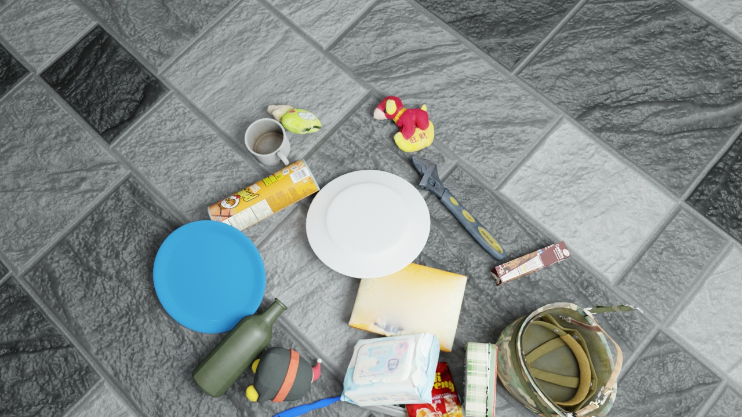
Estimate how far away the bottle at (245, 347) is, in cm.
100.6
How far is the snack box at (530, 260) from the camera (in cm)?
102.6
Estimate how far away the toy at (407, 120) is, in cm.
111.7
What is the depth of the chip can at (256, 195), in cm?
107.8
